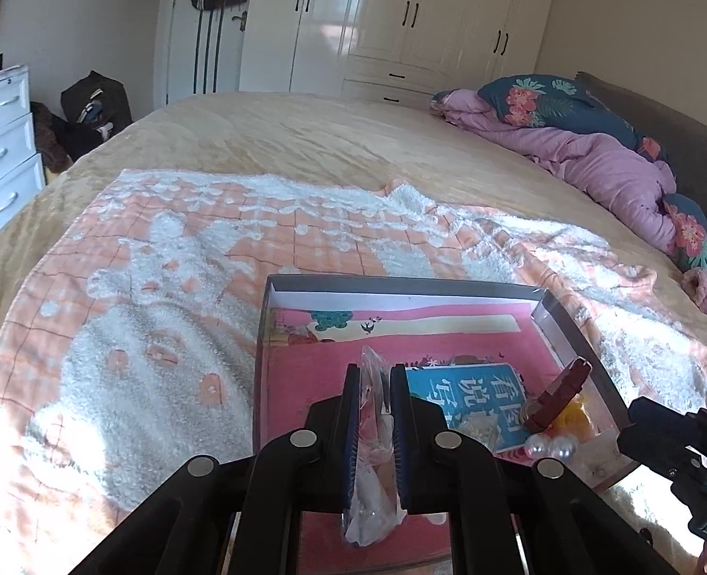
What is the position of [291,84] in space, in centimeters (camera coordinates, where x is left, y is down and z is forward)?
(48.9, -152.7, 214.1)

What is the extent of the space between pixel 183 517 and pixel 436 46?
2.817 meters

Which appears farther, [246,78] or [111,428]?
[246,78]

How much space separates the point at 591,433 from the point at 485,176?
701 mm

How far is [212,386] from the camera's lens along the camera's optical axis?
0.220 m

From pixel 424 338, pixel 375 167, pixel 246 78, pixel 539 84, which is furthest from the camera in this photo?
pixel 246 78

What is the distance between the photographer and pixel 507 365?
0.277 metres

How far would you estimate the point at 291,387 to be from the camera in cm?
23.2

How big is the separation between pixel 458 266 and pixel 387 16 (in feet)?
8.038

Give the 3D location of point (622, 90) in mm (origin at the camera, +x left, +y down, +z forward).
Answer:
(-1589, -1218, 1227)

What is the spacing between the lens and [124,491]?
141mm

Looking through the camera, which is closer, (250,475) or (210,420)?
(250,475)

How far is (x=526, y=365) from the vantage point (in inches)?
11.15

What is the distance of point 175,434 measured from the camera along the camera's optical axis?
0.184 meters

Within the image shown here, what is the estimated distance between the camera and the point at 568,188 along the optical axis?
940mm

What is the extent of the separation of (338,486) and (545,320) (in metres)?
0.340

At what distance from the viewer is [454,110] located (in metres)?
1.331

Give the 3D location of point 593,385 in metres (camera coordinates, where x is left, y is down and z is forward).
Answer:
(-0.231, 0.094, 0.250)

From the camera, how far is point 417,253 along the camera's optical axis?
403 mm

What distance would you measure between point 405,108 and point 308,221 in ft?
4.671

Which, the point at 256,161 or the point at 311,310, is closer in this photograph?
the point at 311,310

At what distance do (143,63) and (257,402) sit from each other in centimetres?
324.7

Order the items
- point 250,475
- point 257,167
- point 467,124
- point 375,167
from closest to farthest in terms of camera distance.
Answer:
1. point 250,475
2. point 257,167
3. point 375,167
4. point 467,124
